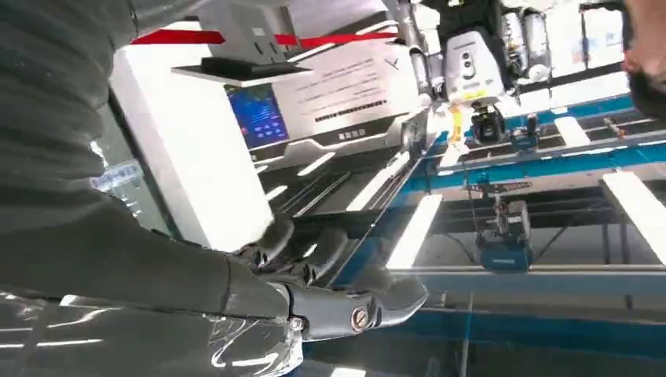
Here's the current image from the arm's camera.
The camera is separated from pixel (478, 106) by 1841 mm.
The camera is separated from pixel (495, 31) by 1690 mm.
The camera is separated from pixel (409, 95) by 7034 mm.
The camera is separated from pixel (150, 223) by 3355 mm.
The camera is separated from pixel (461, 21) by 1708 mm.
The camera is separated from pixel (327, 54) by 7267 mm.
